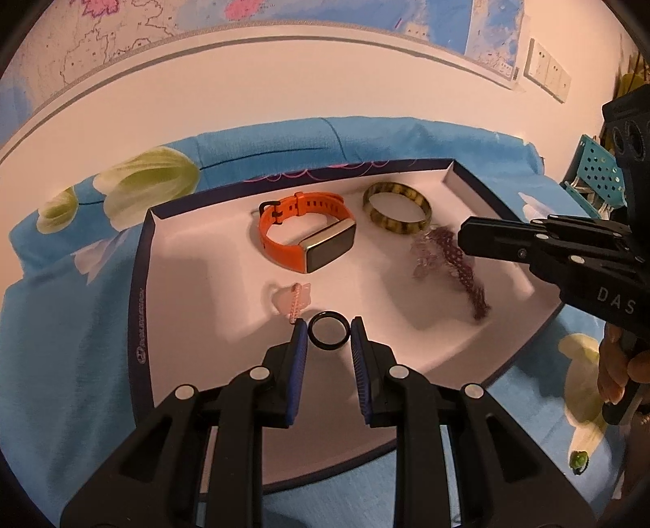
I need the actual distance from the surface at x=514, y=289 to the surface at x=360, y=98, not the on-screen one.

About 251 mm

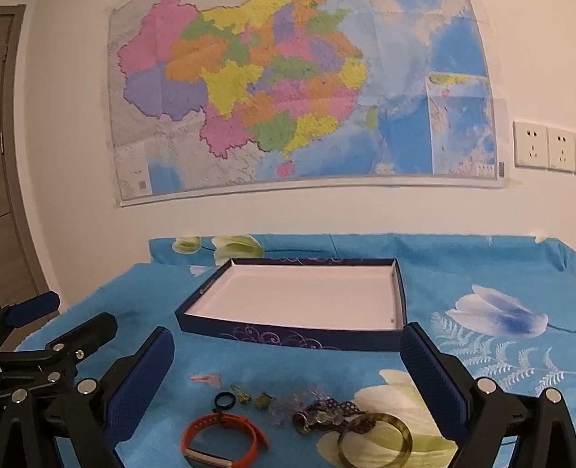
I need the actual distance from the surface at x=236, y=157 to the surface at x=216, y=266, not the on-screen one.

About 227 mm

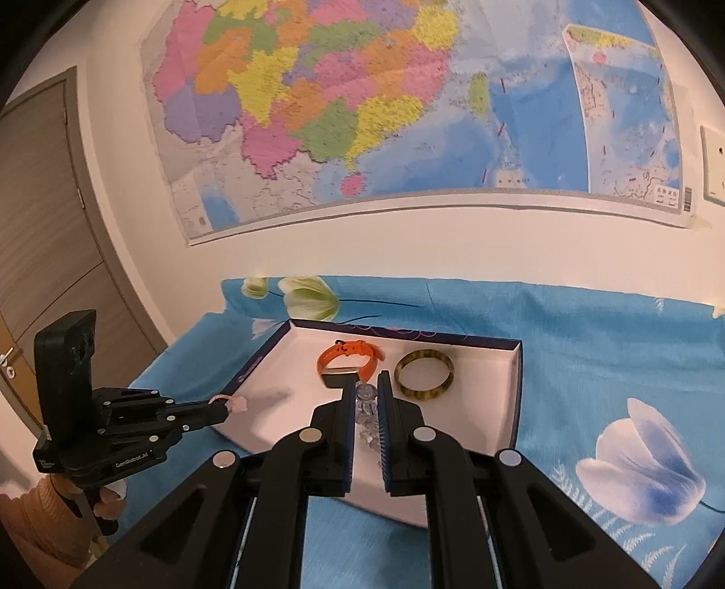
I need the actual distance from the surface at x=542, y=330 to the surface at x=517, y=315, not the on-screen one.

About 36 mm

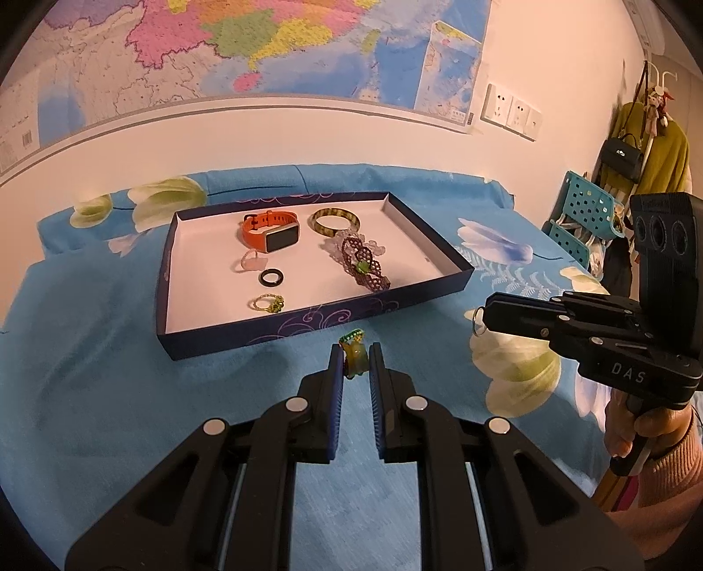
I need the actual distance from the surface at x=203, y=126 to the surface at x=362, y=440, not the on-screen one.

About 405 mm

